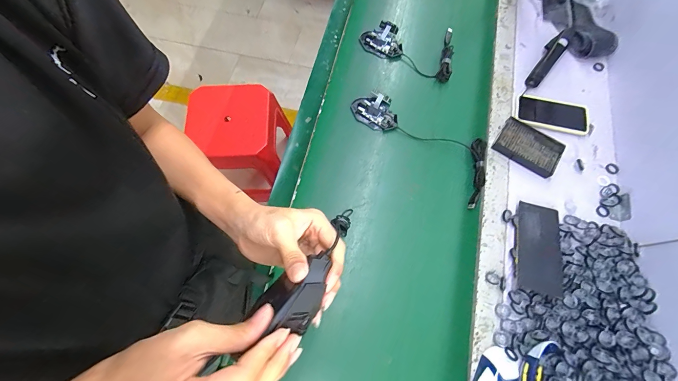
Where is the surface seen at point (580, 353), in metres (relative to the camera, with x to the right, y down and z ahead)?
(0.410, 0.276, 0.495)

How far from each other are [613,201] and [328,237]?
2.247 feet

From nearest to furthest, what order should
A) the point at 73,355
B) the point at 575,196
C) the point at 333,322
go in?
the point at 73,355 → the point at 333,322 → the point at 575,196

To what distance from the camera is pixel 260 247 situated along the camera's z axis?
311 mm

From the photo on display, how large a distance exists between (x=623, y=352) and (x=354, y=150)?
1.952 feet

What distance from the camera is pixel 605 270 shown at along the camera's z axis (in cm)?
55.3

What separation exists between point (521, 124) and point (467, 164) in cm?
17.0

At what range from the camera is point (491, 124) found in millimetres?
689

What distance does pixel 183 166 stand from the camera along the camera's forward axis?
14.02 inches

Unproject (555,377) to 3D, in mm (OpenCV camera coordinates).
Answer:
(361, 312, 486)

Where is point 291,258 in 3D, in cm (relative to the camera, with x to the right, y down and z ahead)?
(-4.3, 6.2, 26.4)

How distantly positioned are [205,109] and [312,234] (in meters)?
0.897

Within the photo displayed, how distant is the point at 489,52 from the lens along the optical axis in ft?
2.531

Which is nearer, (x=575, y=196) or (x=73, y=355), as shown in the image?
(x=73, y=355)

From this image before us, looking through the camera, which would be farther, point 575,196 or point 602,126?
point 602,126

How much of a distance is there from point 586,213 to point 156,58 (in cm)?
80.8

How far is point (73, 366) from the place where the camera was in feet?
0.780

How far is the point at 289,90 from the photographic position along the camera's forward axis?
5.107 feet

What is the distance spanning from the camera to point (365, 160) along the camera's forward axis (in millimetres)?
659

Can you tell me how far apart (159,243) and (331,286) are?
0.174 meters

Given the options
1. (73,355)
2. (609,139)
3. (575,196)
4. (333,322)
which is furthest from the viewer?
(609,139)

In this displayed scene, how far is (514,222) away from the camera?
1.988ft
